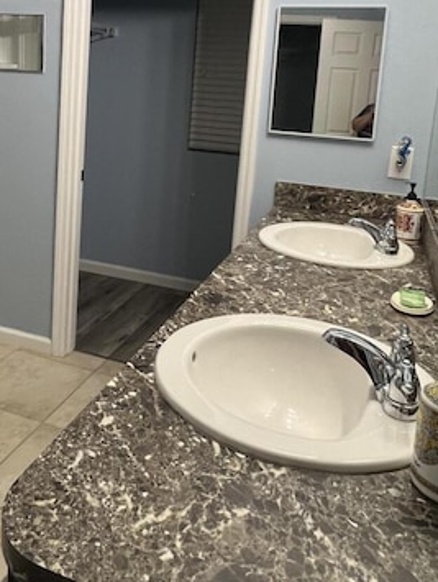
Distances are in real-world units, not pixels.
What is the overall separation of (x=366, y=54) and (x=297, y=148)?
43 cm

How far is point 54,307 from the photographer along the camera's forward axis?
2.63m

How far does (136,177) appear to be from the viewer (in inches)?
140

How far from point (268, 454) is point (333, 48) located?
1.64m

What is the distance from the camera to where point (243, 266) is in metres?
1.49

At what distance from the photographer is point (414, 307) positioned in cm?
128

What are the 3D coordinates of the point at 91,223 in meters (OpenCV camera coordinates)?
(-0.92, -0.50, 3.75)

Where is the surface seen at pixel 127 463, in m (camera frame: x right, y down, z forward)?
(-0.13, 0.21, 0.77)

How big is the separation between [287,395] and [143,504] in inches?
19.9

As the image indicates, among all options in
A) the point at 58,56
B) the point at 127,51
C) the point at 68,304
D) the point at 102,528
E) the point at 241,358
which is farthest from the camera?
the point at 127,51

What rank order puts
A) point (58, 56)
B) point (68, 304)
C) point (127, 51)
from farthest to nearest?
point (127, 51), point (68, 304), point (58, 56)

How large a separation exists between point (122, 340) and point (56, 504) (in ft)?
7.55

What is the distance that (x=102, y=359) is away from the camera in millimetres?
2756

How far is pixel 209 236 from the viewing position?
3544mm

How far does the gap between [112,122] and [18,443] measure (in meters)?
2.16

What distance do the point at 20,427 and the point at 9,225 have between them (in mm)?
946

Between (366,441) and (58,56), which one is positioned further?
(58,56)

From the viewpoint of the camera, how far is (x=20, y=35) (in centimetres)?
222

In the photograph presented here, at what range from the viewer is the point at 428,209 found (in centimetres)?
171

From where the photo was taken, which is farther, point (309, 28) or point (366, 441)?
point (309, 28)

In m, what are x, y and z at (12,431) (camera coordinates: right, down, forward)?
(-0.81, 0.51, 2.17)

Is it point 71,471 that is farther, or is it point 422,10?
point 422,10

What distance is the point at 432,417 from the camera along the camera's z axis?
2.40 ft
